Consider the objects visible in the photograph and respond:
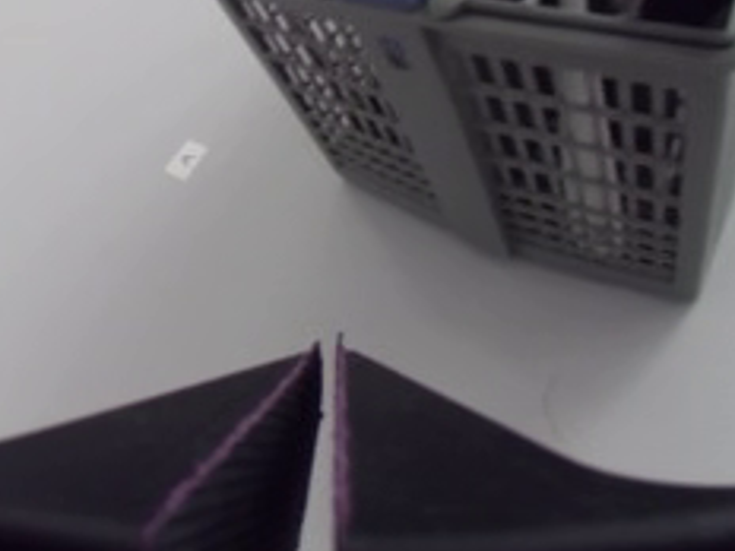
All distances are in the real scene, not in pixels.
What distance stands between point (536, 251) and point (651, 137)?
3.33 inches

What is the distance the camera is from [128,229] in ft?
1.00

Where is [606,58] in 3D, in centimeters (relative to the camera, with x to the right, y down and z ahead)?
(4.5, -3.9, 12.3)

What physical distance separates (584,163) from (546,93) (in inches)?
0.96

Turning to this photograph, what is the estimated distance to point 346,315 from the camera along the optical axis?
0.819 ft

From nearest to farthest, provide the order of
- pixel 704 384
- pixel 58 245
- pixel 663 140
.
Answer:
pixel 663 140 < pixel 704 384 < pixel 58 245

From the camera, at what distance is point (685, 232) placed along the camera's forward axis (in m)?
0.17

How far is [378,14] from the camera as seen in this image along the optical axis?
14.4cm

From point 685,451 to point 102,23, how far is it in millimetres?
377

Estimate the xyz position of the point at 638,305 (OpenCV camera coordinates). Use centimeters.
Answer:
(8.5, 1.1, 21.6)

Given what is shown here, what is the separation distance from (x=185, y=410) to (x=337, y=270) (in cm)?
18.6

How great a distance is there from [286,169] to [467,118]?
0.436 ft

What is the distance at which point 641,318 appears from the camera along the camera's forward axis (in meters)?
0.21

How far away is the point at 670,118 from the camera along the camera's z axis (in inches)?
5.36

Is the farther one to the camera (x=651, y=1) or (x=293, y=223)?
(x=293, y=223)

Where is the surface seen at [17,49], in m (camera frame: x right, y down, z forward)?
(-0.231, -0.142, 0.413)

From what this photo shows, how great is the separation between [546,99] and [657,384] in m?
0.10

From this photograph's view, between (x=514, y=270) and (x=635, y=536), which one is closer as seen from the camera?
(x=635, y=536)

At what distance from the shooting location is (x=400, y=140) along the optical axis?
0.673 ft

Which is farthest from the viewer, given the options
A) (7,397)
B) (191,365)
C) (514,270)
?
(7,397)

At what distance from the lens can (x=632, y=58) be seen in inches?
4.72

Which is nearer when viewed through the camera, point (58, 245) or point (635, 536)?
point (635, 536)

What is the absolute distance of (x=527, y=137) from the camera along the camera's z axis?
6.43 inches
